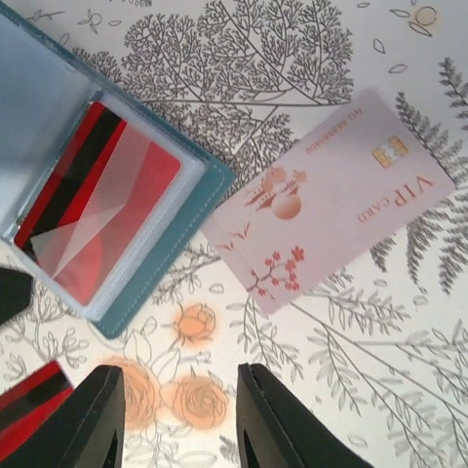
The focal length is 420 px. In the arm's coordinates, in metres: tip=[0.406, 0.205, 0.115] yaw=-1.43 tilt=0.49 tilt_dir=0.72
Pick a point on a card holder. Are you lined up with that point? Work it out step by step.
Card holder: pixel (70, 171)
Where the gripper would land: (252, 302)
Error right in the image ≈ -0.085 m
Error up in the image ≈ 0.064 m
Image right, in the arm's axes = (cos(yaw), sin(yaw)) = (cos(-1.43), sin(-1.43)) = (0.140, -0.990)
Image up, in the arm's axes = (-sin(yaw), cos(yaw)) = (0.990, 0.140)
Move = error right * image right + error up * image up = -0.085 * (0.140, -0.990) + 0.064 * (0.990, 0.140) = (0.051, 0.093) m
Target = tip + move = (0.406, 0.205) + (0.051, 0.093) = (0.457, 0.298) m
Length of the move = sqrt(0.051^2 + 0.093^2) = 0.106 m
Lined up (within 0.02 m)? 0.106 >= 0.02, so no
